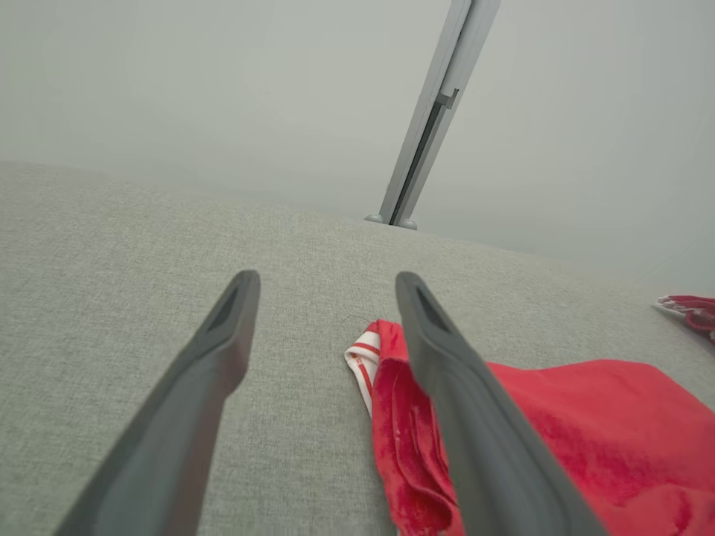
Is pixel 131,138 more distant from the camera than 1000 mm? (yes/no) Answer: No
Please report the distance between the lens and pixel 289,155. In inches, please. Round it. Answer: About 26 in
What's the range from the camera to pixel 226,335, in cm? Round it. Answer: About 8 cm
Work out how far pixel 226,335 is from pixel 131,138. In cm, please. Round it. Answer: About 69 cm
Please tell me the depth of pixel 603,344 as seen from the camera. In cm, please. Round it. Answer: About 34 cm
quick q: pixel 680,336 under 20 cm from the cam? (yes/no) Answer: No
